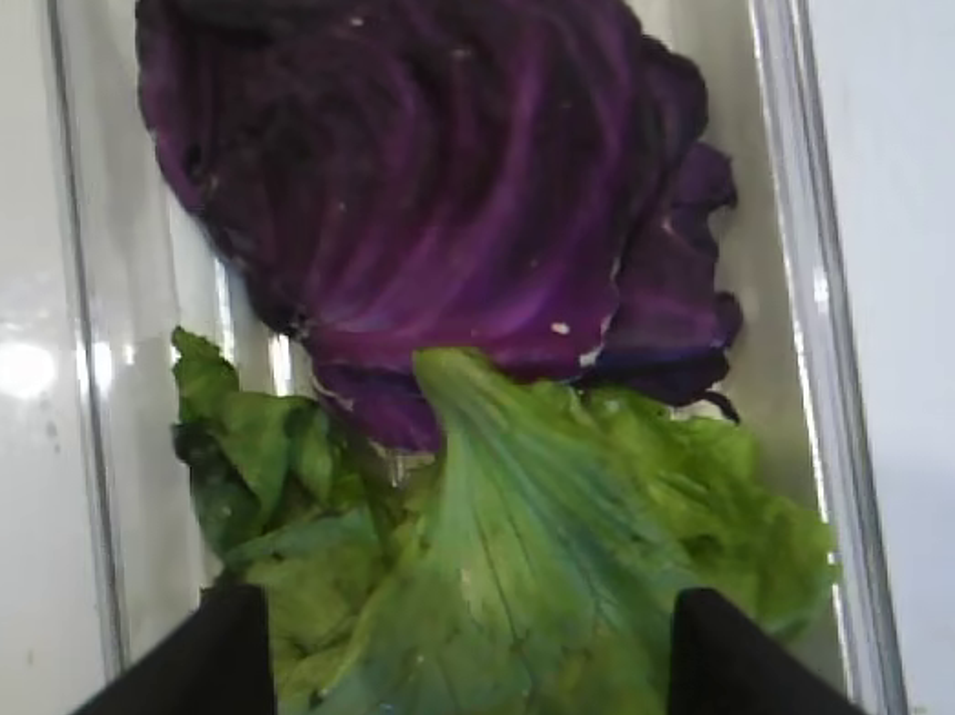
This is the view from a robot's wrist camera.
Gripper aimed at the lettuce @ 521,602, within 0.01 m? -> No.
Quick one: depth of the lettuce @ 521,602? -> Roughly 0.172 m.
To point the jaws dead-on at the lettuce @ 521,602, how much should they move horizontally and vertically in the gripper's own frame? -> Right 0.010 m, down 0.024 m.
